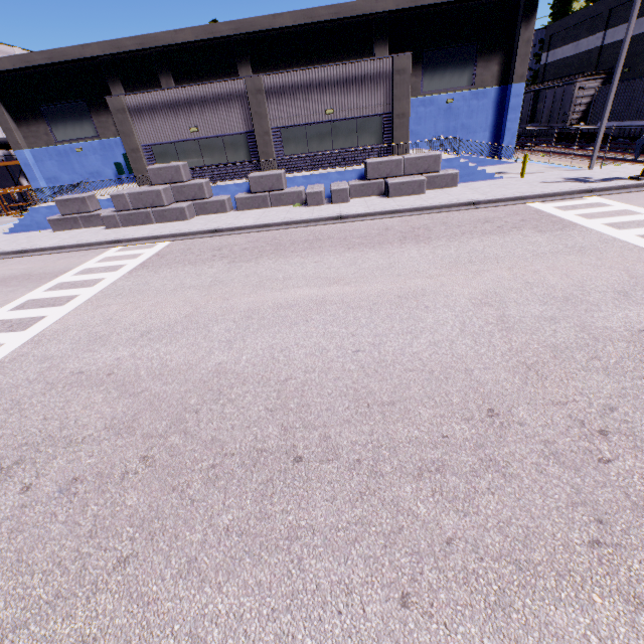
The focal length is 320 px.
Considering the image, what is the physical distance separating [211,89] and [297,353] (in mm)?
18841

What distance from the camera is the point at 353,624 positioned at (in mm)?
2756

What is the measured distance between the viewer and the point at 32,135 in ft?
87.5

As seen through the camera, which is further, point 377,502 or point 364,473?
point 364,473

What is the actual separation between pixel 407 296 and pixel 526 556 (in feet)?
18.3

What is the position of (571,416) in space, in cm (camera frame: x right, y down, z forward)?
(335, 127, 433)

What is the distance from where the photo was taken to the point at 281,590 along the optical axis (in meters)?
3.02

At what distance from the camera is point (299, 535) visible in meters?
3.41

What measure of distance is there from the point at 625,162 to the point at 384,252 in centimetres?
1825

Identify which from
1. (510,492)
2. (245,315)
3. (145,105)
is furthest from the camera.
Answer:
(145,105)

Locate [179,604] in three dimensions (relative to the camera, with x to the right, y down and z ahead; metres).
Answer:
(-1.33, 2.64, 3.01)

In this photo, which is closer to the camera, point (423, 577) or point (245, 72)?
point (423, 577)

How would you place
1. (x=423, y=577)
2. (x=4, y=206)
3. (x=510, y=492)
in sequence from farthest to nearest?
(x=4, y=206) → (x=510, y=492) → (x=423, y=577)

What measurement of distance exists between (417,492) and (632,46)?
138ft

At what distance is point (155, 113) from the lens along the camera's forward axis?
18.6 metres

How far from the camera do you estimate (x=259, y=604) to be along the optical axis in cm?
295

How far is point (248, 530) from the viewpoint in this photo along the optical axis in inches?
138

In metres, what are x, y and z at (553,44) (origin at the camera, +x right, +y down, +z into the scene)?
(25.91, -30.97, 35.97)

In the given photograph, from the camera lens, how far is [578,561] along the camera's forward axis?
9.70ft

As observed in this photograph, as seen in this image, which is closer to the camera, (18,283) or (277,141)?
(18,283)

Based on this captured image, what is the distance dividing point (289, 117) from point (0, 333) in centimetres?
1706

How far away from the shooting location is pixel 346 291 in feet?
27.8

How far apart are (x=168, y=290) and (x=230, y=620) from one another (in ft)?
29.1
